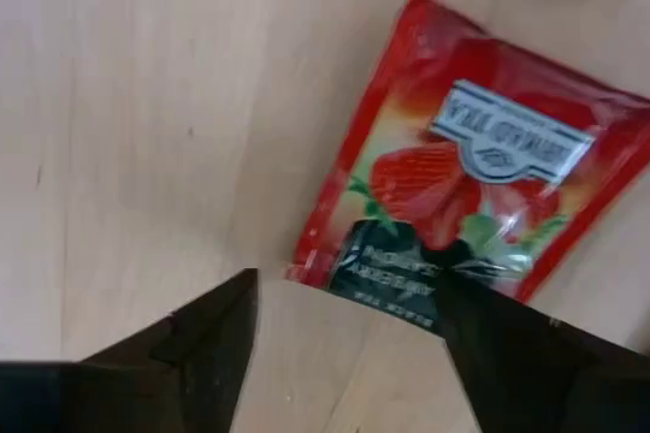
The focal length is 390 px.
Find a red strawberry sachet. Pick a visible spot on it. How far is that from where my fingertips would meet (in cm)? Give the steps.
Where the fingertips would meet: at (350, 288), depth ≈ 11.0 cm
Red strawberry sachet: at (496, 146), depth ≈ 8.6 cm
Ahead = object depth - fingertip depth = 8.6 - 11.0 = -2.4 cm
Right of the fingertips ≈ 3.0 cm
Down from the fingertips ≈ -3.6 cm
Total distance = sqrt(ahead^2 + right^2 + down^2) = sqrt((-2.4)^2 + 3.0^2 + (-3.6)^2) = 5.3 cm
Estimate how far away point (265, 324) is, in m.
0.117
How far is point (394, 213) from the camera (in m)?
0.095
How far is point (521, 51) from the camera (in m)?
0.083
